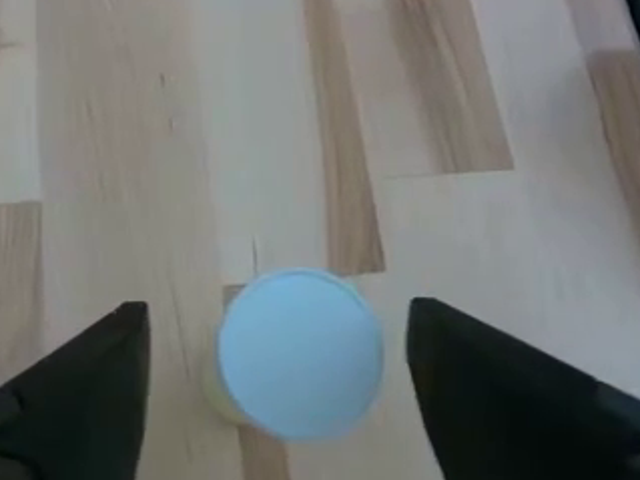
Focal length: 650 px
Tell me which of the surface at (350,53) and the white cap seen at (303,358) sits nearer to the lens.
the white cap seen at (303,358)
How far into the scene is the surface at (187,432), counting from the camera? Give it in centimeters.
approx. 15.1 cm
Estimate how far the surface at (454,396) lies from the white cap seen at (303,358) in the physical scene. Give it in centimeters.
approx. 2.2 cm
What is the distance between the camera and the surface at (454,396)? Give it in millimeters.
approx. 93 mm
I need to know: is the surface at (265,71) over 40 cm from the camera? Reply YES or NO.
NO
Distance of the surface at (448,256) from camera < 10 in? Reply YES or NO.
YES
